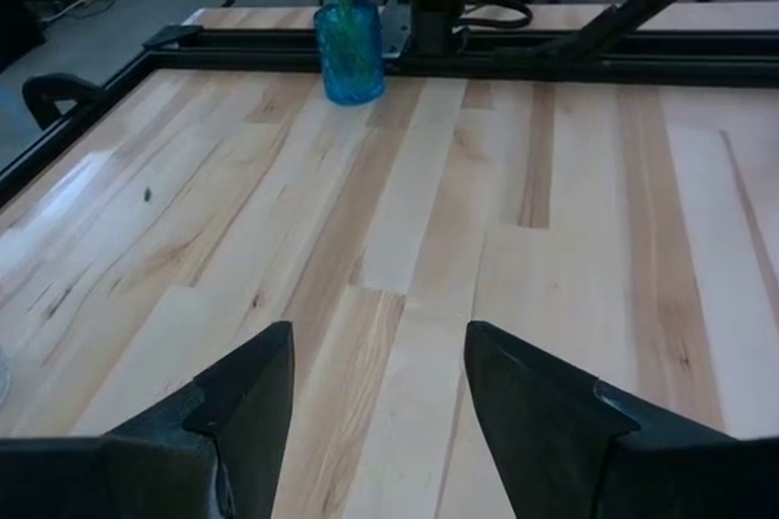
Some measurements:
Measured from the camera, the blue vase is 17.6 inches away.
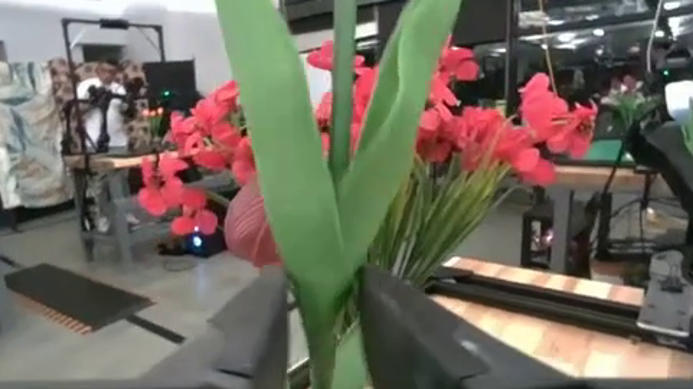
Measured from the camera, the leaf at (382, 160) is 4.0 inches away.
